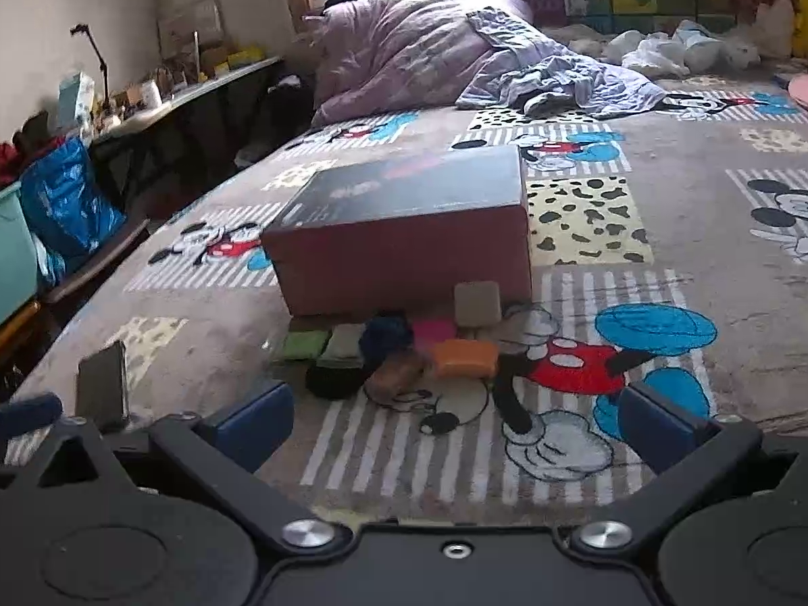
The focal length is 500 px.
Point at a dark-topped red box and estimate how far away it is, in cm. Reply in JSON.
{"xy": [405, 234], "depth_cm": 49.5}
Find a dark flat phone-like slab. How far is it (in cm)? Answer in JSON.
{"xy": [103, 386], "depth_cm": 48.7}
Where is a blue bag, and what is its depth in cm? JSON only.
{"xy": [71, 207], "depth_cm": 111.4}
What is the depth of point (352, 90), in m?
1.45
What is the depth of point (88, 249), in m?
1.17
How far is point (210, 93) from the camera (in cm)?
208.4
